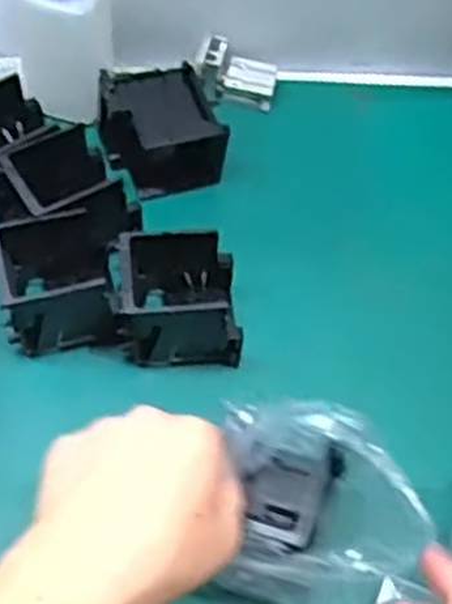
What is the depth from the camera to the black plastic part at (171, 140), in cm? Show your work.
Edges: (159, 69), (159, 196)
Physical size parallel to the image plane ≈ 8.7 cm
Apparent size = 196 − 69 = 127 px
Focal length ≈ 940 px
Depth = focal length × physical size / apparent size = 940 × 8.7 / 127 = 64.4 cm
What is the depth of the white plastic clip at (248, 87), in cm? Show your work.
Edges: (220, 77), (274, 90)
Physical size parallel to the image plane ≈ 4.1 cm
Apparent size = √((274 − 220)² + (90 − 77)²) = 56 px
Depth = focal length × physical size / apparent size = 940 × 4.1 / 56 = 68.8 cm
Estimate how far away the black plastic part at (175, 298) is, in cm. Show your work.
Edges: (177, 231), (177, 365)
Physical size parallel to the image plane ≈ 8.0 cm
Apparent size = 365 − 231 = 134 px
Depth = focal length × physical size / apparent size = 940 × 8.0 / 134 = 56.1 cm
